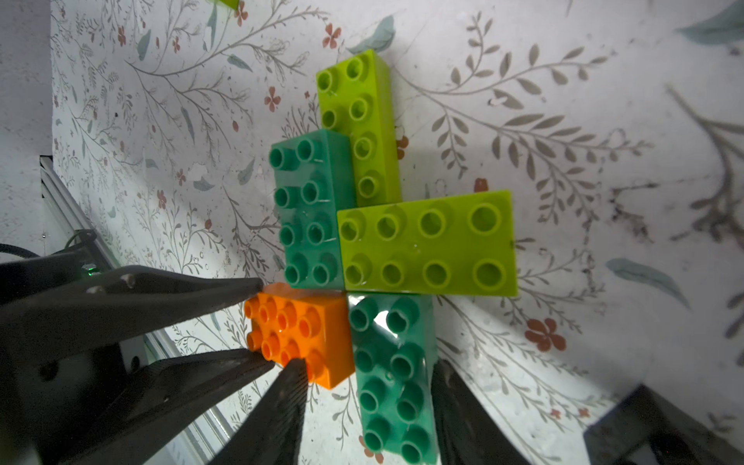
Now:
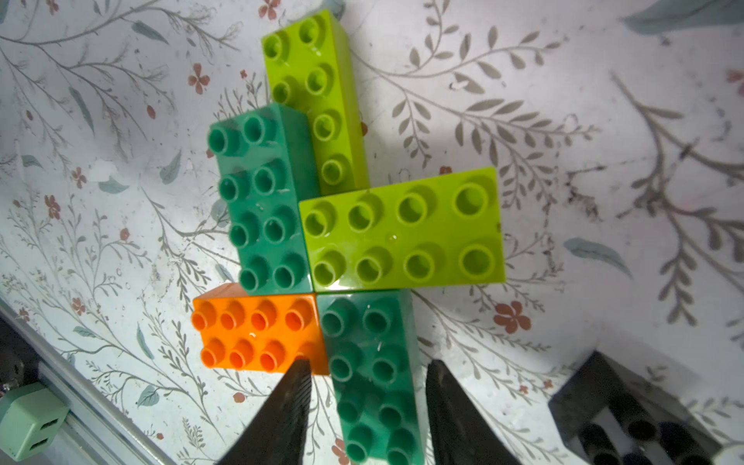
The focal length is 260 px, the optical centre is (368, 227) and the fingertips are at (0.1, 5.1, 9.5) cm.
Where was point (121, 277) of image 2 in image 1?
[202, 259]
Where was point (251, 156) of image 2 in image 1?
[301, 171]
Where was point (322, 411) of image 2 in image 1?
[352, 400]
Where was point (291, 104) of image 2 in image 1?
[336, 128]
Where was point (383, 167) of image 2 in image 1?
[421, 177]
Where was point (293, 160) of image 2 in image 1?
[334, 175]
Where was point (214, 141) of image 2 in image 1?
[273, 158]
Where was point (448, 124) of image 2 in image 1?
[486, 138]
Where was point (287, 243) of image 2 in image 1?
[325, 245]
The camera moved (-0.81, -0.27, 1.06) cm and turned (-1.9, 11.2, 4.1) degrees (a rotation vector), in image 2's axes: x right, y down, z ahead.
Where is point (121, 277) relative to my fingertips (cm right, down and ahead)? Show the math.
Same point in image 1: (202, 259)
Lens distortion: small
Without the rotation = (202, 259) rotated by (1.9, -11.2, -4.1) degrees = (123, 270)
Disparity in y = 270 − 277 = -7 px, too small to triangulate
Depth by eye ≈ 19.4 cm
Right of the camera ≈ -18.5 cm
Down from the camera ≈ 3.5 cm
Offset = (right, down, depth) − fingertips = (-18.5, 3.5, 19.4) − (0.1, 5.1, 9.5) = (-18.6, -1.6, 9.9) cm
Between the fingers? no
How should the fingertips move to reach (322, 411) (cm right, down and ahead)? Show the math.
Same point in image 1: (352, 400)
Lens distortion: small
Without the rotation = (352, 400) rotated by (1.9, -11.2, -4.1) degrees = (313, 395)
Disparity in y = 395 − 411 = -16 px
Pixels from centre = 395 − 227 = 168 px
Depth = (focal length × move down − pixels from centre × move ahead) ÷ disparity = (260 × (-0.27) − 168 × 1.06) ÷ (-16) = (-70.2 − 178.08) ÷ (-16) = -248.28 ÷ (-16) = 15.5 cm
Right of the camera ≈ -2.8 cm
Down from the camera ≈ 10.2 cm
Offset = (right, down, depth) − fingertips = (-2.8, 10.2, 15.5) − (0.1, 5.1, 9.5) = (-2.9, 5.1, 6.0) cm
Between the fingers? no
